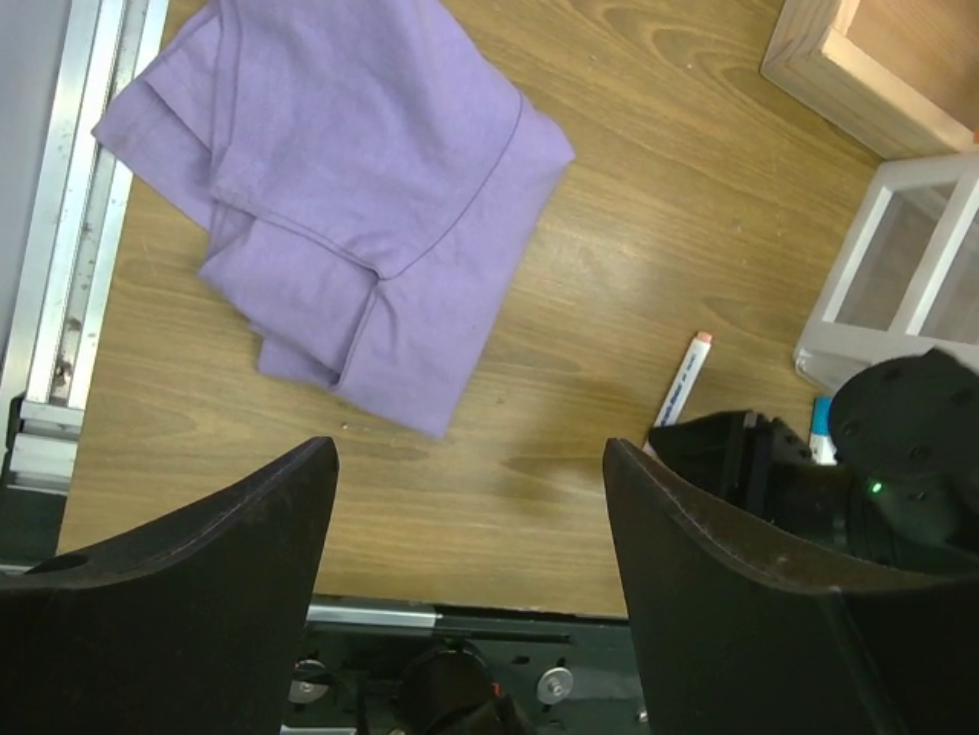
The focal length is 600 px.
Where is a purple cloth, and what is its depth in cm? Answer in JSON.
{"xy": [369, 175], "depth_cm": 30.2}
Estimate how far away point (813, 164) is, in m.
0.431
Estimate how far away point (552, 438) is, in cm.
40.7
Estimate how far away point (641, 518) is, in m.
0.114
